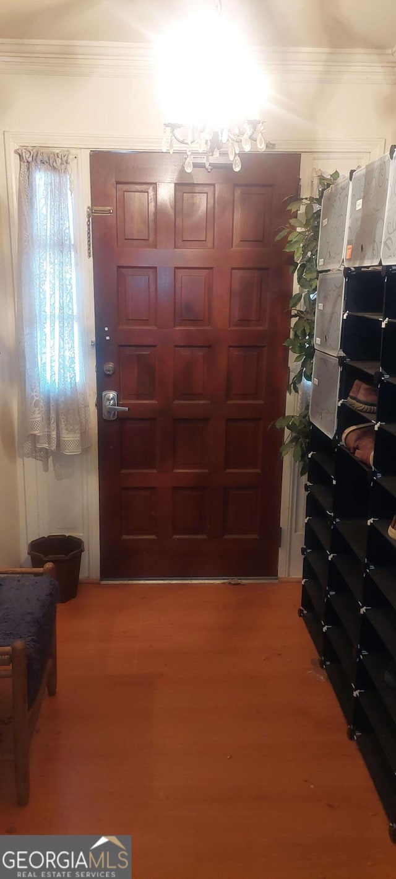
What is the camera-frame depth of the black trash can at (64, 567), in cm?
310.0
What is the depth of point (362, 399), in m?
2.131
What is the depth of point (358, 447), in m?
2.137
